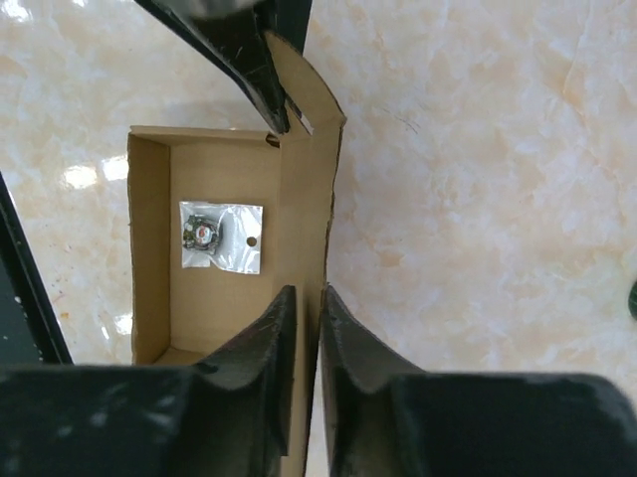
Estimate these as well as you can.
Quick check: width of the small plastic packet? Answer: around 58mm
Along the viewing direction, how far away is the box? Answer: around 315mm
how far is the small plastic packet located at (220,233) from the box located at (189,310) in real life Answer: around 71mm
